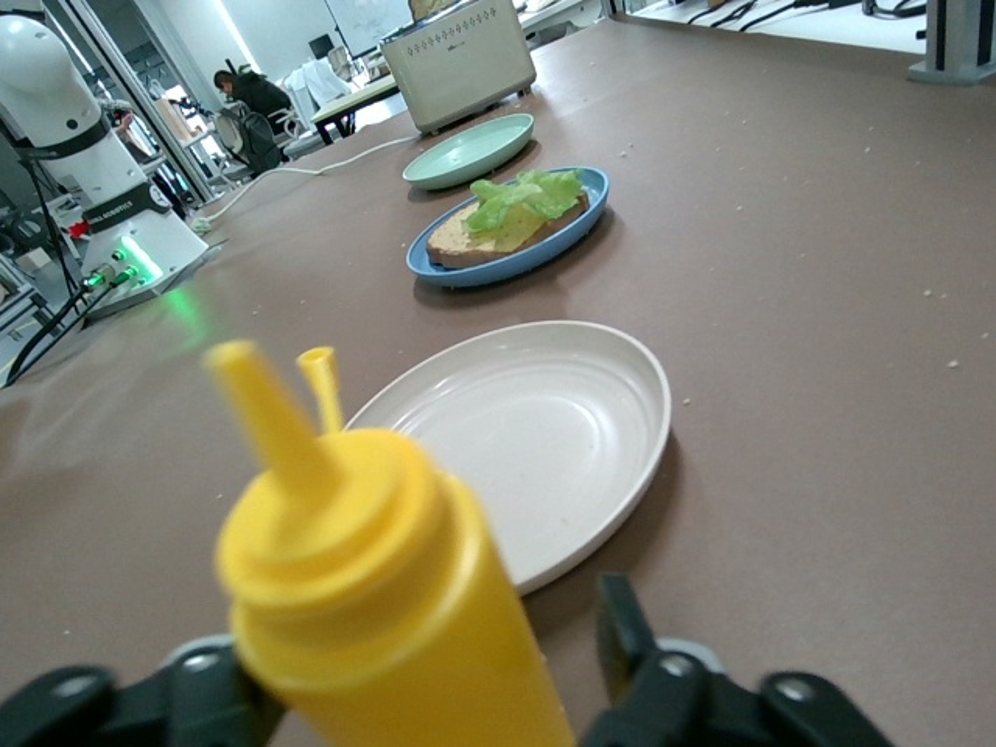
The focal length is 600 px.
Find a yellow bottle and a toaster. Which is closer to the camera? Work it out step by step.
Yellow bottle: pixel (378, 618), depth ≈ 9.7 cm
Toaster: pixel (458, 61), depth ≈ 108.4 cm
Compare the depths: 9.7 < 108.4
Closer: yellow bottle
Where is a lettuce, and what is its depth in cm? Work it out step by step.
Position in the image: (540, 195)
Opposite edges: (478, 207), (581, 188)
Size in pixels = √((581 − 478)² + (207 − 188)²) = 105 px
Actual size ≈ 9.4 cm
Distance = focal length × actual size ÷ size in pixels = 600 × 9.4 ÷ 105 = 53.7 cm
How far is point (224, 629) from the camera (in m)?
0.305
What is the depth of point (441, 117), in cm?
113.0
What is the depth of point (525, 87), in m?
1.124
